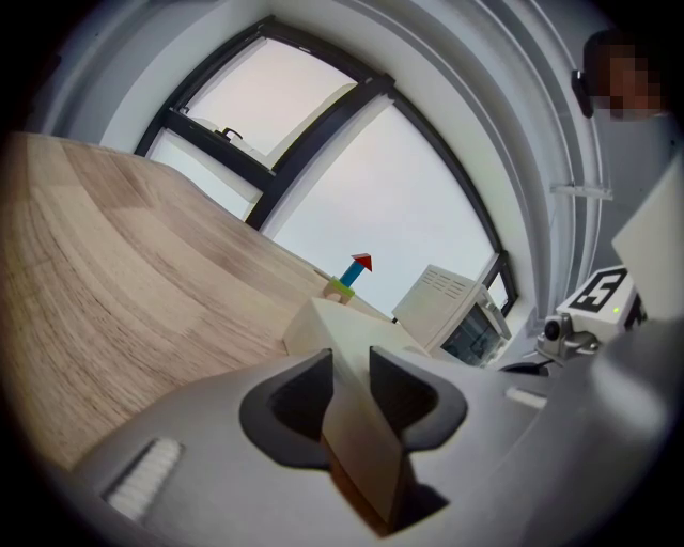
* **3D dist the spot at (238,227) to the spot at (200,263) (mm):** 238
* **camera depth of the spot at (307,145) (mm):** 588
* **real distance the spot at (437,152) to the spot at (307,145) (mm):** 819
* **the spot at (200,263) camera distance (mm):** 152
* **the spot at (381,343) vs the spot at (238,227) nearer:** spot at (381,343)
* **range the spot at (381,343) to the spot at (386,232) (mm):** 821
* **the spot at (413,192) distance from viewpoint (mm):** 855
